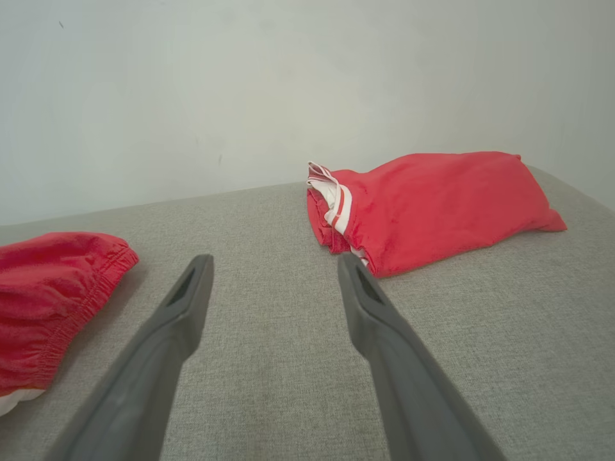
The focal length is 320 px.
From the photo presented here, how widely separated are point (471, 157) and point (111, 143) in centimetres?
53.4

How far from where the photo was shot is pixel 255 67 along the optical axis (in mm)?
470

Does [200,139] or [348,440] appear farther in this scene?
[200,139]

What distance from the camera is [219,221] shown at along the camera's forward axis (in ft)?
1.096

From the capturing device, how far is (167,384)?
0.224 feet

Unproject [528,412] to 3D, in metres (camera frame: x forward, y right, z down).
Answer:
(0.158, 0.109, 0.089)

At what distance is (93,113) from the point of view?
1.584 feet

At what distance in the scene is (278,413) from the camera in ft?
0.544

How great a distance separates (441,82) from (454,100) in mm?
39

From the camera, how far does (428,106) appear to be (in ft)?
1.702

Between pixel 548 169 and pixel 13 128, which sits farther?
pixel 548 169

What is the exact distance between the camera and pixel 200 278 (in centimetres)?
9.2

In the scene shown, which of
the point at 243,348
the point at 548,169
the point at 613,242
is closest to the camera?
the point at 243,348

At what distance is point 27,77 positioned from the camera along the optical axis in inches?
17.62

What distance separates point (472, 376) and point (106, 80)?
0.580m

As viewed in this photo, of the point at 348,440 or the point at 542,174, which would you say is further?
the point at 542,174

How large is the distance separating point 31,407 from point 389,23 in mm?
568

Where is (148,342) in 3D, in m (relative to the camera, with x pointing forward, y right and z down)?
(0.070, -0.036, 0.026)

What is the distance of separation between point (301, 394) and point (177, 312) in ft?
0.395

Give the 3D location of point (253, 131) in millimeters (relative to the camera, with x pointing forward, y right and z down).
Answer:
(519, -89, -165)

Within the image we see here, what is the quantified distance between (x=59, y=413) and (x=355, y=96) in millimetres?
511

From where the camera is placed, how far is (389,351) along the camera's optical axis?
7.5cm

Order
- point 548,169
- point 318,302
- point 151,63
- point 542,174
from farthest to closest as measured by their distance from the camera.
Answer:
point 548,169 → point 151,63 → point 542,174 → point 318,302
